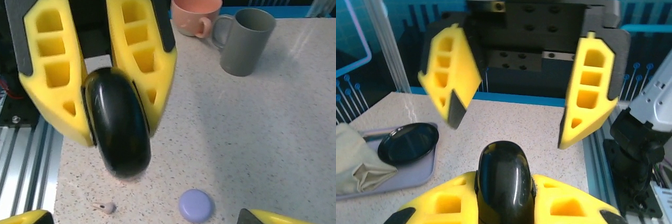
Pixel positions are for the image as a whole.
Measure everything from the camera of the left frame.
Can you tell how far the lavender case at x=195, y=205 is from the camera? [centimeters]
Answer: From where the picture was taken, the lavender case at x=195, y=205 is about 37.3 centimeters away.
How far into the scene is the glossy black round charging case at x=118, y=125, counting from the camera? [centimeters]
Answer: In this image, the depth of the glossy black round charging case at x=118, y=125 is roughly 9.1 centimeters.
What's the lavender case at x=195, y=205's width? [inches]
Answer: The span of the lavender case at x=195, y=205 from edge to edge is 2.0 inches.
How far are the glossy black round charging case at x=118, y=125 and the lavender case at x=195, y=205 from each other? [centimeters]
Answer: The vector from the glossy black round charging case at x=118, y=125 to the lavender case at x=195, y=205 has a length of 31.6 centimeters.
